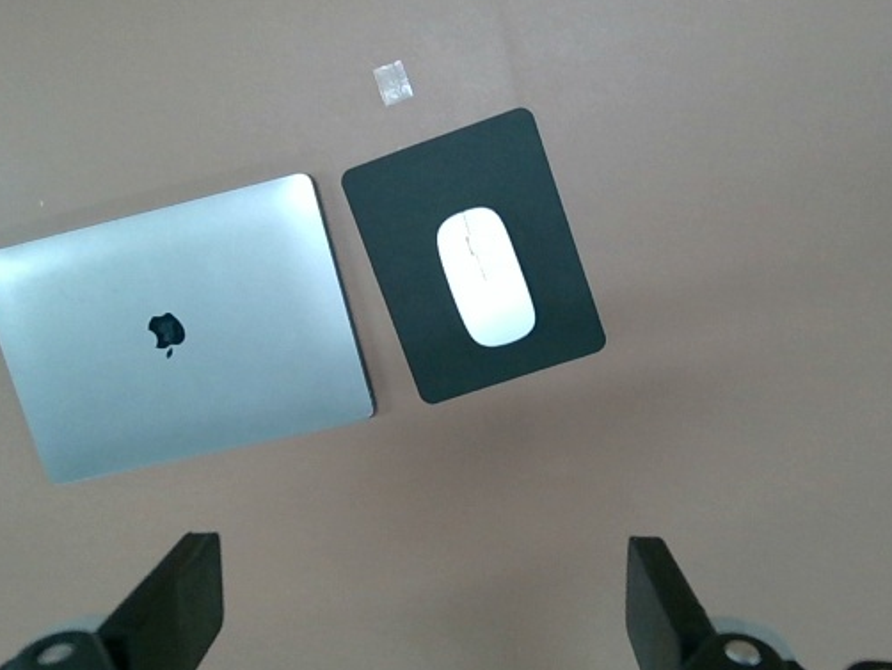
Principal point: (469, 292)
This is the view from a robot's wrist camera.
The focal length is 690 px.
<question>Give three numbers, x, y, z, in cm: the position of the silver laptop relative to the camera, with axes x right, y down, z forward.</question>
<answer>[-23.8, 3.1, 57.6]</answer>
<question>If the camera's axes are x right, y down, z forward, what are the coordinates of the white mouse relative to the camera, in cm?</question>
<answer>[0.6, -3.2, 56.1]</answer>
